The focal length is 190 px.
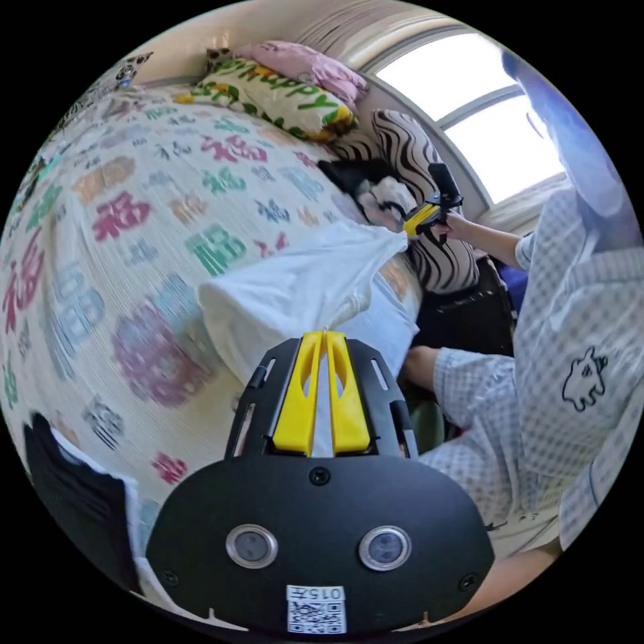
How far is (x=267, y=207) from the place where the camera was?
36.5 cm

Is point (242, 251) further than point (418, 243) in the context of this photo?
No

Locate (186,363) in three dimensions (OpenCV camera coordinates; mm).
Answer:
(-193, 48, 214)

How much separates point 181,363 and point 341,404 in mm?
246

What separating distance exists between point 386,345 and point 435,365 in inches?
8.88

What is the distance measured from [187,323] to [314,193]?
20.29 inches

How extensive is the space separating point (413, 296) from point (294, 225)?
1.690 feet

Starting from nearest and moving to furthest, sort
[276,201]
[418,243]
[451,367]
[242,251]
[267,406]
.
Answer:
[267,406]
[242,251]
[276,201]
[451,367]
[418,243]

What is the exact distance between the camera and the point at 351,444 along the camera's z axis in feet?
0.20

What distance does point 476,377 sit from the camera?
0.42 meters

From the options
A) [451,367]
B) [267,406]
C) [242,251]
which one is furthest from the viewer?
[451,367]

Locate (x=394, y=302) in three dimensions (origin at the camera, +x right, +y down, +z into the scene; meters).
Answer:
(0.213, -0.079, 0.562)

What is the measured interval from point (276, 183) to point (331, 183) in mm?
277

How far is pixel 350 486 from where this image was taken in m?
0.04

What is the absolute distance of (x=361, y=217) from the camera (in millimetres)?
626

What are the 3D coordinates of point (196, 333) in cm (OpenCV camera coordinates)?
(-18.7, 0.7, 23.3)

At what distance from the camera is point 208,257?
0.27m

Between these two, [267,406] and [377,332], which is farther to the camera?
[377,332]

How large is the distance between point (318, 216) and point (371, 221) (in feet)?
0.93

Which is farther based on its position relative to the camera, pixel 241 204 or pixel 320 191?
pixel 320 191

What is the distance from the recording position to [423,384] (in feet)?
1.92

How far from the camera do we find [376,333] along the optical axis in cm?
46.2

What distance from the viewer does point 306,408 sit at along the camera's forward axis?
0.07 meters
